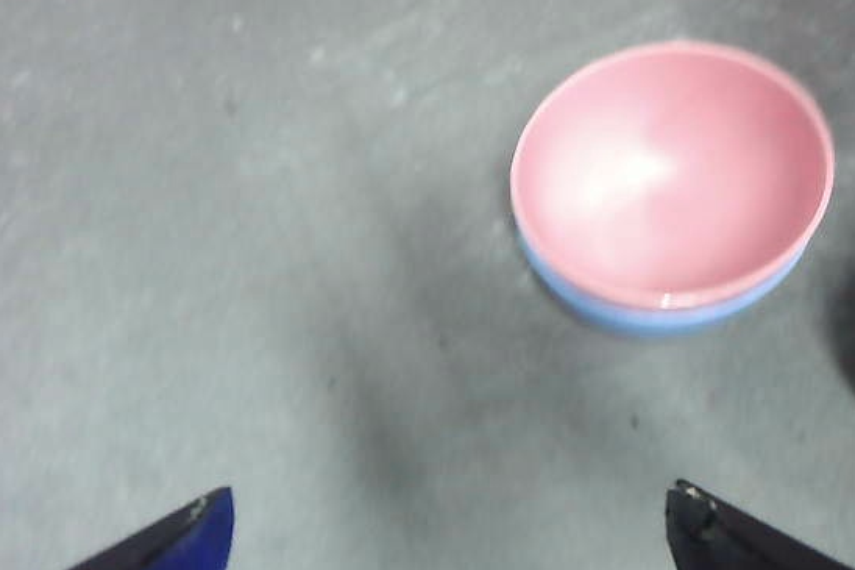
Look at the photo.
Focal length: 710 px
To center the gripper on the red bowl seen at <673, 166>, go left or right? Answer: Right
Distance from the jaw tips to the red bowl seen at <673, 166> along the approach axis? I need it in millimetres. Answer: 325 mm
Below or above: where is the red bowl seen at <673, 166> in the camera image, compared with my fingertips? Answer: Above
